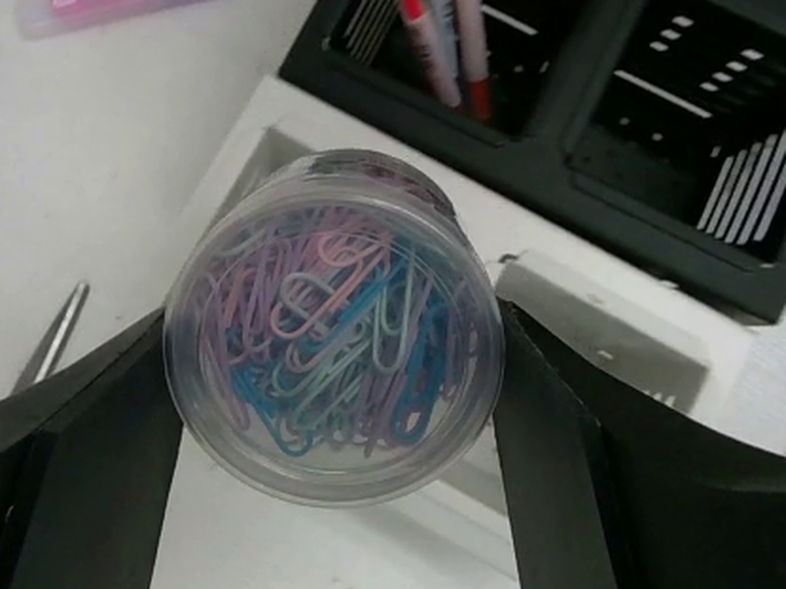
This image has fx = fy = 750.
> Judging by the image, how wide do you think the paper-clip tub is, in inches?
2.3in
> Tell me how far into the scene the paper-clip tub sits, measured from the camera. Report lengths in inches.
4.9in
